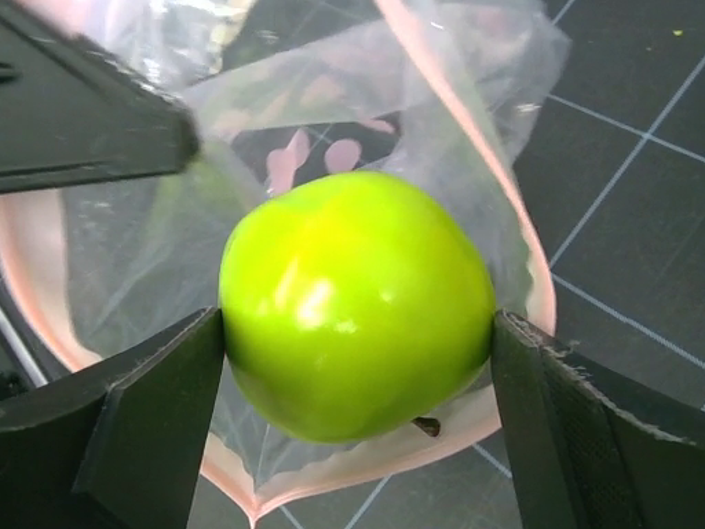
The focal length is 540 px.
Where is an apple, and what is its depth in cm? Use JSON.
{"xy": [358, 295], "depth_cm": 12.5}
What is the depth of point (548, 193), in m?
0.34
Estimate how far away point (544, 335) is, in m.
0.12
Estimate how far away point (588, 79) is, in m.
0.36
